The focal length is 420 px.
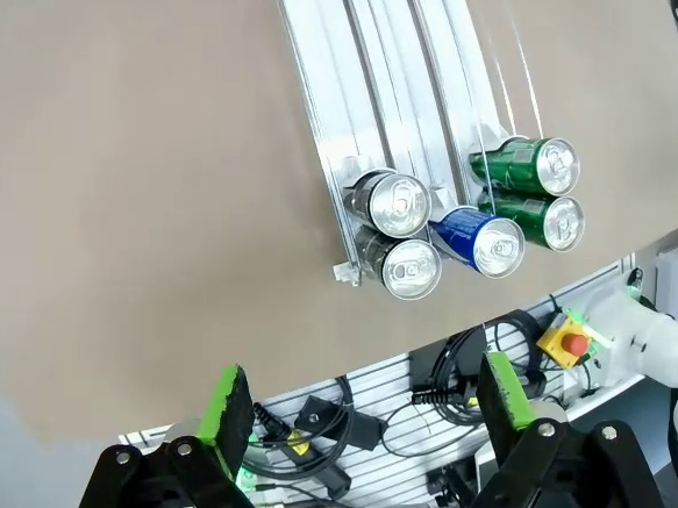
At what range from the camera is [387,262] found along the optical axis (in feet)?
1.11

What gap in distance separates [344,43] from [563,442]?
41.8 centimetres

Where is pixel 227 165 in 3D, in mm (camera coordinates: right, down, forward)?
(-114, -91, 417)

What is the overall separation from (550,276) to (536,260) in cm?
3.6

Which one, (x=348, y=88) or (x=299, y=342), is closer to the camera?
(x=348, y=88)

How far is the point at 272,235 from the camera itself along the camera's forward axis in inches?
17.38

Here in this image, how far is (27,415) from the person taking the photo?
1.395 ft

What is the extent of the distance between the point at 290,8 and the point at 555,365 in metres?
0.75

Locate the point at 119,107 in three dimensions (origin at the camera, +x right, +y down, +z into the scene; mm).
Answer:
(-229, -153, 381)

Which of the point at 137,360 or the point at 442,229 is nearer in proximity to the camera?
the point at 442,229

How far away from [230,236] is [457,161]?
0.861ft

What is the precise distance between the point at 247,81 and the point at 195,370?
0.32 meters

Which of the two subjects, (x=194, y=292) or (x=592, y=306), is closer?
(x=194, y=292)

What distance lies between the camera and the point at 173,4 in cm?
36.8

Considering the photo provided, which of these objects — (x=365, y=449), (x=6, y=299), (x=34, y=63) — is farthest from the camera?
(x=365, y=449)

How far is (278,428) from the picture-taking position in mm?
634

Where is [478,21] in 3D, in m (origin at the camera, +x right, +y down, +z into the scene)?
(0.168, -0.278, 0.433)

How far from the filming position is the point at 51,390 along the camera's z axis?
42.6cm

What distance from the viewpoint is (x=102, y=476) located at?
8.8 cm

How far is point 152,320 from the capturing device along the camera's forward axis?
43.5cm

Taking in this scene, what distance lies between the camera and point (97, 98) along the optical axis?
1.226ft

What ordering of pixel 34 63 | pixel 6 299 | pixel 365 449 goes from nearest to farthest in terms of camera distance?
pixel 34 63 < pixel 6 299 < pixel 365 449
